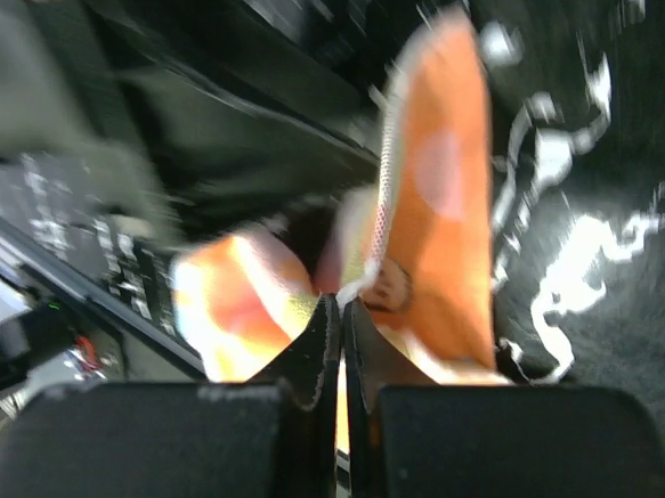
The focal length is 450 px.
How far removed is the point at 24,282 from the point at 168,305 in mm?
282

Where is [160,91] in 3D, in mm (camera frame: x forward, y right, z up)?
(128, -49, 45)

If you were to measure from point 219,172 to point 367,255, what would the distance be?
60 mm

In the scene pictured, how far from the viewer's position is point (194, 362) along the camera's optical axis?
0.410 meters

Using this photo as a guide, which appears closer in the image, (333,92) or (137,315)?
(333,92)

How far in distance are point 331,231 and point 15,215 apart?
0.445 metres

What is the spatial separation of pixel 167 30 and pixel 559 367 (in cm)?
20.9

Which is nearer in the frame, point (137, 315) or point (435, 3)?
point (435, 3)

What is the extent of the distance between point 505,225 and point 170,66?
146 millimetres

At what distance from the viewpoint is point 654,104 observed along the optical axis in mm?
147

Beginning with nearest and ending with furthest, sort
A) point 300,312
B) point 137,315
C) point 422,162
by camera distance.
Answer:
1. point 422,162
2. point 300,312
3. point 137,315

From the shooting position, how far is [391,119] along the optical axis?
0.170 meters

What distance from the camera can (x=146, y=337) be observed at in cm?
44.8

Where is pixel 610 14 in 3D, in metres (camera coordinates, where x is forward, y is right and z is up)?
(0.144, 0.093, 0.079)

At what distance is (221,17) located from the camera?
0.173 m

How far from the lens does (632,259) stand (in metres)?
0.170

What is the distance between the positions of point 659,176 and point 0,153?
231 millimetres

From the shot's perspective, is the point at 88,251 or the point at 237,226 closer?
the point at 237,226

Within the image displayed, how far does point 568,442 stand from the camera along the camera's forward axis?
31 mm

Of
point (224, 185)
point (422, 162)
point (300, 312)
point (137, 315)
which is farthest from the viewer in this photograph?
point (137, 315)

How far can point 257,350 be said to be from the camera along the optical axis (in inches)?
10.69

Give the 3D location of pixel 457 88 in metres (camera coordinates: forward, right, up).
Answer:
(0.178, 0.051, 0.065)

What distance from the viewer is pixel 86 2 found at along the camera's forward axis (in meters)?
0.107
